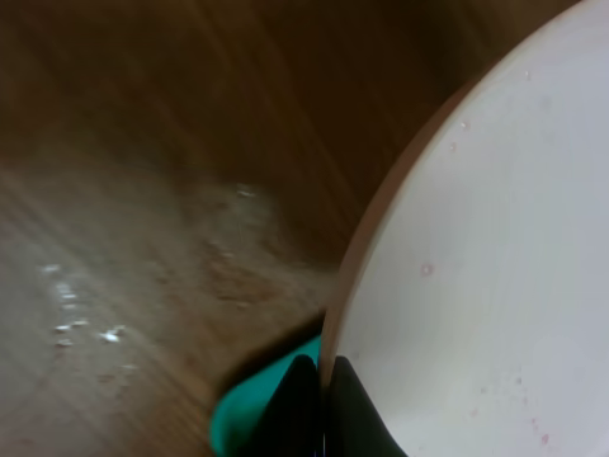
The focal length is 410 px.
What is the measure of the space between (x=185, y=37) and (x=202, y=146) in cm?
5.9

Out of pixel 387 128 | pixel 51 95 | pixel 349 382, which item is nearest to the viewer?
pixel 349 382

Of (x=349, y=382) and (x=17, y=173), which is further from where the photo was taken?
(x=17, y=173)

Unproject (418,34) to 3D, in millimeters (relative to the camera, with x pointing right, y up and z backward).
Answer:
(69, 117, -246)

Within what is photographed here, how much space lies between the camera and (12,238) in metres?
0.243

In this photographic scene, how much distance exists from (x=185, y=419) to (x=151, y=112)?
213 millimetres

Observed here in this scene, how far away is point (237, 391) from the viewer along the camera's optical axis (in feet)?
0.964

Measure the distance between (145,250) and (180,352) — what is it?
0.076m

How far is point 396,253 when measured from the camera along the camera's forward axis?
0.290 feet

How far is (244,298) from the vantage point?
0.914 feet

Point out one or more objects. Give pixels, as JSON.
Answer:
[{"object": "white plate", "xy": [547, 255]}]

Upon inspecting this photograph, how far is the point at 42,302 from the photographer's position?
258 mm

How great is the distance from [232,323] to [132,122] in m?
0.141

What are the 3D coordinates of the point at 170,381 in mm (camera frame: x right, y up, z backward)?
(-93, -106, -288)

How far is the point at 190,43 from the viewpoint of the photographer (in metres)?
0.228

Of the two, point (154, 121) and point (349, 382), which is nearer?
point (349, 382)

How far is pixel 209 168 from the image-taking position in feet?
0.821

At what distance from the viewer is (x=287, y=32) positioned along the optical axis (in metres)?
0.235
